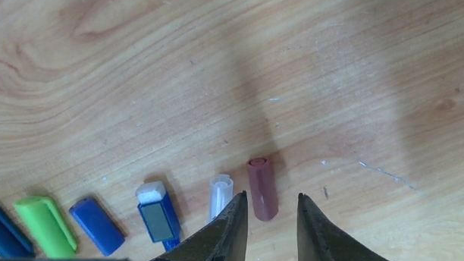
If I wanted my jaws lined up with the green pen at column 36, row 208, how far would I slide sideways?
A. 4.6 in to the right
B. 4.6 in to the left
B. 4.6 in to the left
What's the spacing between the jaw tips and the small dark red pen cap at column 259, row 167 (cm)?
1.9 cm
